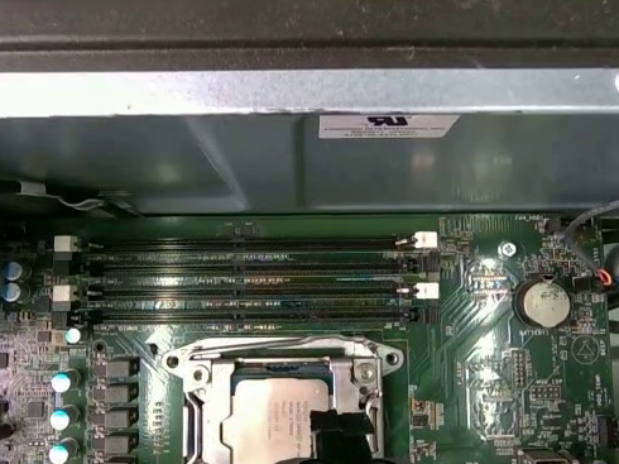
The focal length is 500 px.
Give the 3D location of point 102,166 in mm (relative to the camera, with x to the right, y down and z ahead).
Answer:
(-65, -21, 156)

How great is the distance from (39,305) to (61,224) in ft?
0.119

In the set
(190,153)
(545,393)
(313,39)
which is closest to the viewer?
(313,39)

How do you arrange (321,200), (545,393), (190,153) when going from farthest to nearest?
(545,393) > (321,200) > (190,153)

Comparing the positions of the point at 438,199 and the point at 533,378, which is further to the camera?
the point at 533,378

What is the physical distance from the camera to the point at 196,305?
0.705 feet

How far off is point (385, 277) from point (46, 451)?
0.162 m

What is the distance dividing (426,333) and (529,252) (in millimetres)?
59

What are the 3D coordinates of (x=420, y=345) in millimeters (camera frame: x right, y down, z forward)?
(48, 49, 215)

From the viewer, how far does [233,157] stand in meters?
0.137

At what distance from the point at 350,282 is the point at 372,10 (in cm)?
15.2

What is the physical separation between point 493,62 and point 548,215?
167 millimetres

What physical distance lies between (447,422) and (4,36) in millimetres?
205

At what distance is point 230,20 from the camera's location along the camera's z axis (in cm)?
7.3

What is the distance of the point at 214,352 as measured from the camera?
8.24 inches

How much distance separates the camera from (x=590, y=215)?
0.635 feet

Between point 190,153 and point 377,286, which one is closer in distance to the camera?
point 190,153

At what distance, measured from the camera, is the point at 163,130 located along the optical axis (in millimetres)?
121

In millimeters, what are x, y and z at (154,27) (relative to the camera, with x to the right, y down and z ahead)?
(-23, -30, 73)

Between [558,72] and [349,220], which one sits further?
[349,220]

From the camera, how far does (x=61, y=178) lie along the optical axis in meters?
0.172

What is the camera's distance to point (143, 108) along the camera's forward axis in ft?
0.239

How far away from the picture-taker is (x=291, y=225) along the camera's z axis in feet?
0.719
